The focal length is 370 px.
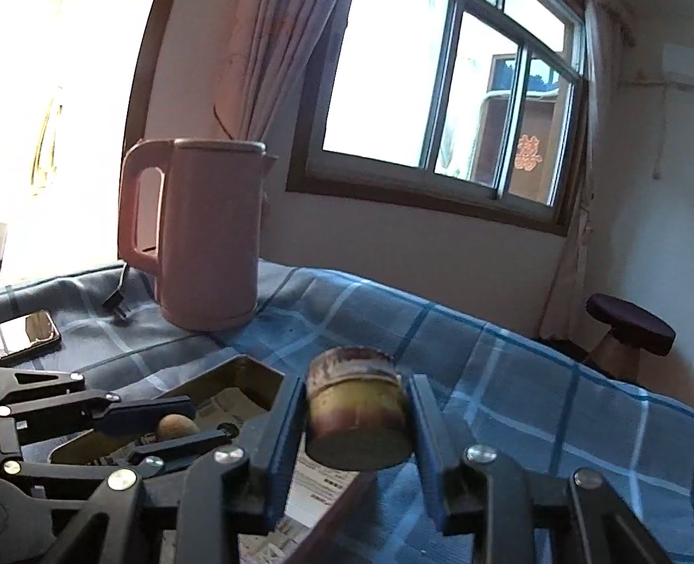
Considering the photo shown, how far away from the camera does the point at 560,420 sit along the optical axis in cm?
32.1

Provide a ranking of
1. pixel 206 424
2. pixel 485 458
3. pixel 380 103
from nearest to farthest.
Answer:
pixel 485 458
pixel 206 424
pixel 380 103

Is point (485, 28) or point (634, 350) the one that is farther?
point (634, 350)

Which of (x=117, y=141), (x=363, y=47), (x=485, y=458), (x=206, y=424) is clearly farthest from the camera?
(x=363, y=47)

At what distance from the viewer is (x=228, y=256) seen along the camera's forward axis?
419 mm

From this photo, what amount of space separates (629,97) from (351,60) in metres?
2.10

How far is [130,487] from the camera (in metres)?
0.06

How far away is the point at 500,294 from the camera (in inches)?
77.33

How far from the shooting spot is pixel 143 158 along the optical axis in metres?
0.36

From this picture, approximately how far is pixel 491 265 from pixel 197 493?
6.402 feet

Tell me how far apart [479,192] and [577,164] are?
906 millimetres

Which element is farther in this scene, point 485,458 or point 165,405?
point 165,405

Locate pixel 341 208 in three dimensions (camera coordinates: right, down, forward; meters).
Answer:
(-0.022, -0.269, 1.308)

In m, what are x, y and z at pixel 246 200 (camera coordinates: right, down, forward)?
(-0.119, -0.097, 0.411)

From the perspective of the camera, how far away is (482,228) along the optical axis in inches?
67.03

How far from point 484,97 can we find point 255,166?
1.61 m

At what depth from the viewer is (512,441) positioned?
302 millimetres

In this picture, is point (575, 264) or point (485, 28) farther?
point (575, 264)

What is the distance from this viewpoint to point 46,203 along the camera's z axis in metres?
0.88

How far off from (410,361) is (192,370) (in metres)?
0.24

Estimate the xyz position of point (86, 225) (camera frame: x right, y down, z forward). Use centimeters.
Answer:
(-84.2, -19.1, 94.9)

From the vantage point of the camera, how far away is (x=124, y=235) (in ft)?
1.28

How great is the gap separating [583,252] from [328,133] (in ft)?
6.04
